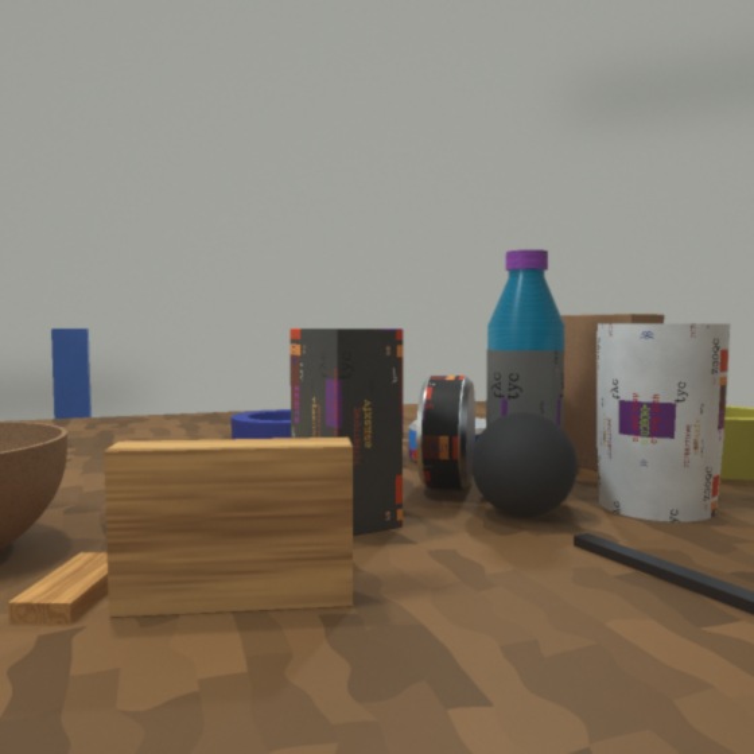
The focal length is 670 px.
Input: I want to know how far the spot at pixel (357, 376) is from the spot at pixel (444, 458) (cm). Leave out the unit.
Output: 11.6
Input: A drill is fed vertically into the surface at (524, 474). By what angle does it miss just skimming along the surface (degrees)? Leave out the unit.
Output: 0
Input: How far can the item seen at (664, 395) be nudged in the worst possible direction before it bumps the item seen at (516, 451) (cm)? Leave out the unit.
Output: 2.6
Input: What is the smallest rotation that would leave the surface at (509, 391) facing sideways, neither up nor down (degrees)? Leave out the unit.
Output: 0
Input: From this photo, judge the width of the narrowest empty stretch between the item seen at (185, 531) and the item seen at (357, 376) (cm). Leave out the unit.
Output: 7.4
